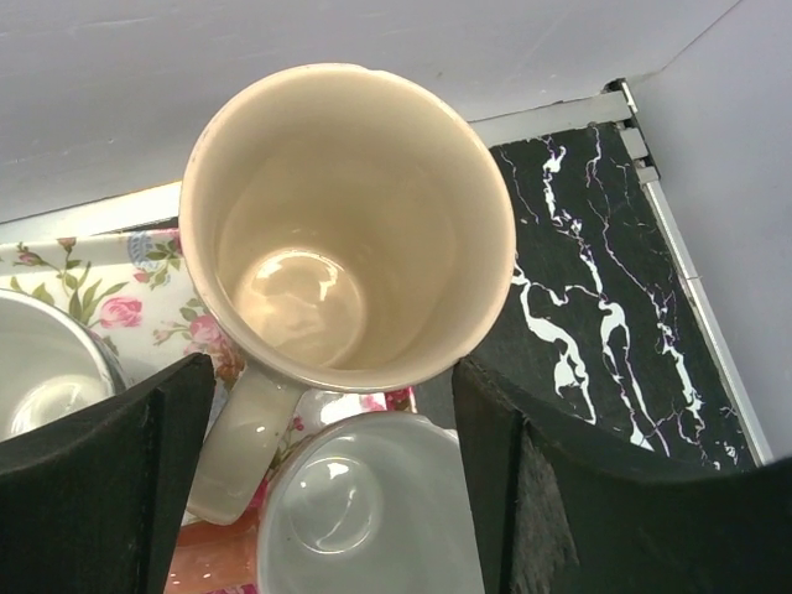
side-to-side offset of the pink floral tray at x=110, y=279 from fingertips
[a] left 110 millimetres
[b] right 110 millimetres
[a]
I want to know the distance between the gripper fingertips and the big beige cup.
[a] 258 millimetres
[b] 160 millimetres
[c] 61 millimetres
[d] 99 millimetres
[c]
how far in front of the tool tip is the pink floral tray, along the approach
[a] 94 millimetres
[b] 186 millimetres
[a]
